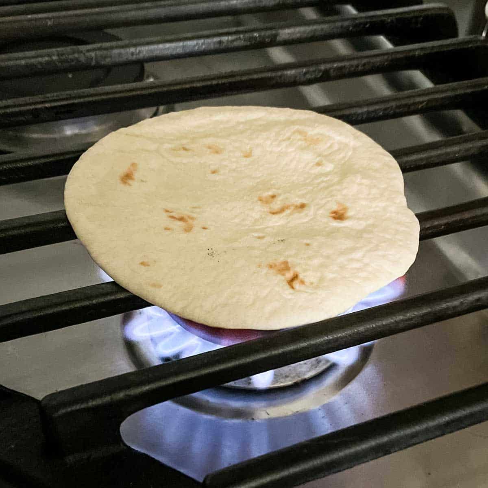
In this image, the depth of the flour tortilla is roughly 0.43 meters.
Of the gas burner at (256, 388) and the spot at pixel (279, 139), the more remote from the camera is the spot at pixel (279, 139).
The spot at pixel (184, 0) sits 0.56 meters from the camera.
The z-distance from the camera to the spot at pixel (17, 139) is 0.52 meters.
The straight-line distance between the gas burner at (256, 388) and the flour tortilla at (245, 214) is 0.08 meters.
The spot at pixel (239, 167) has a depth from the camera of 0.46 meters.
The 3D distance between the spot at pixel (239, 167) and the spot at pixel (17, 139) comes to 0.14 meters.
